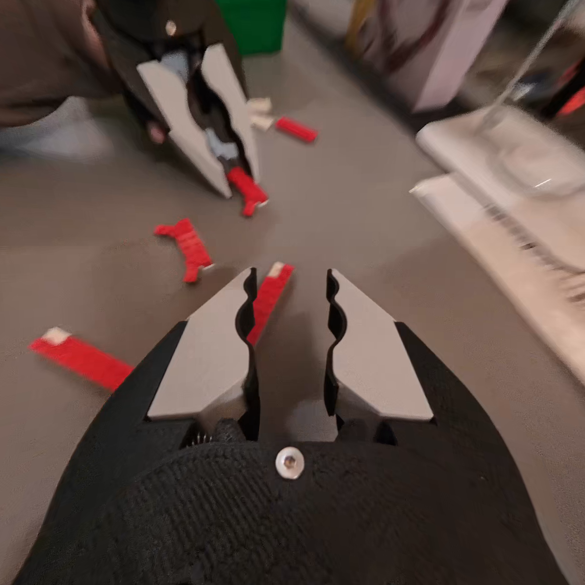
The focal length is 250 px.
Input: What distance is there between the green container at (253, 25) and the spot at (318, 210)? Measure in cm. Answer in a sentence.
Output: Taking depth into account, the green container at (253, 25) and the spot at (318, 210) are 30.2 centimetres apart.
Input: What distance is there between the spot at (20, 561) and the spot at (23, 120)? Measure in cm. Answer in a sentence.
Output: Taking depth into account, the spot at (20, 561) and the spot at (23, 120) are 31.3 centimetres apart.
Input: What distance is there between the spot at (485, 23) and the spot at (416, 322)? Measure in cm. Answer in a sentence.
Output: Taking depth into account, the spot at (485, 23) and the spot at (416, 322) are 33.5 centimetres apart.
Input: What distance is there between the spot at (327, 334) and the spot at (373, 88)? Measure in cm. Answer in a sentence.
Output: Taking depth into account, the spot at (327, 334) and the spot at (373, 88) are 36.3 centimetres apart.
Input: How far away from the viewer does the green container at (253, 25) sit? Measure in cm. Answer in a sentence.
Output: The green container at (253, 25) has a depth from the camera of 32.6 centimetres.
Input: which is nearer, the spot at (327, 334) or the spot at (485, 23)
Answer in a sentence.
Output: The spot at (327, 334) and the spot at (485, 23) differ in depth, and the closer of them is the spot at (327, 334).
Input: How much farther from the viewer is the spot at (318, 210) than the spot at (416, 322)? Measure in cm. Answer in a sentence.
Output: Seen from the camera, the spot at (318, 210) lies further off than the spot at (416, 322) by about 4.5 centimetres.
